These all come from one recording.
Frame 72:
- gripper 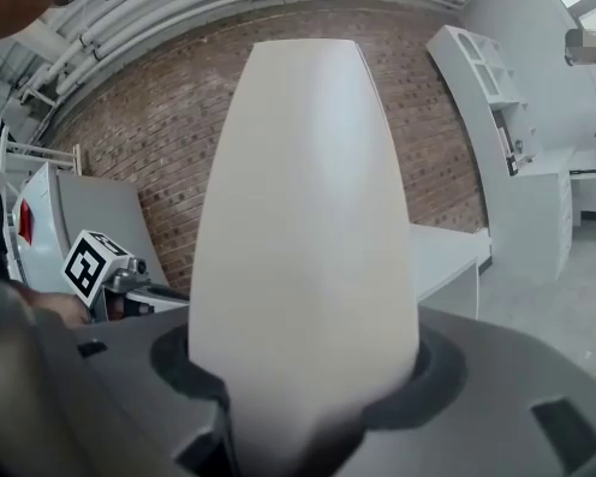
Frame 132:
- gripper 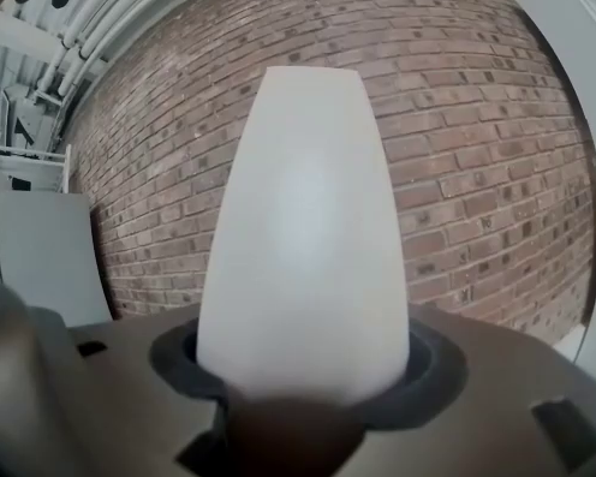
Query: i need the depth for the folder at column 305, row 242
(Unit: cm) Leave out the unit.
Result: 6.7
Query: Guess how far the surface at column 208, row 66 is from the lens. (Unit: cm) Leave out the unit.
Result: 43.1
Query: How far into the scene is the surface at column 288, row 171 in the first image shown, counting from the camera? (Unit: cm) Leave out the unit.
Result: 7.2
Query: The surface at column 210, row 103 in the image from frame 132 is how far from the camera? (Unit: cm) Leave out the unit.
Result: 45.0
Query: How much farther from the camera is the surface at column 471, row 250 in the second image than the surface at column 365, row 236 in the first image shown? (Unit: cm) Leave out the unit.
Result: 29.1
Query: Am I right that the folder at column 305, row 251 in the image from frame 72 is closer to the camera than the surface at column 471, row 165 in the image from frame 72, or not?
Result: Yes.
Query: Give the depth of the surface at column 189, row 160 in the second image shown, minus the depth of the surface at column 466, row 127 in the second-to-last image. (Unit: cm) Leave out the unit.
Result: -37.7
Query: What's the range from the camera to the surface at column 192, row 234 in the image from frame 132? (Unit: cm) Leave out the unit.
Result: 53.4
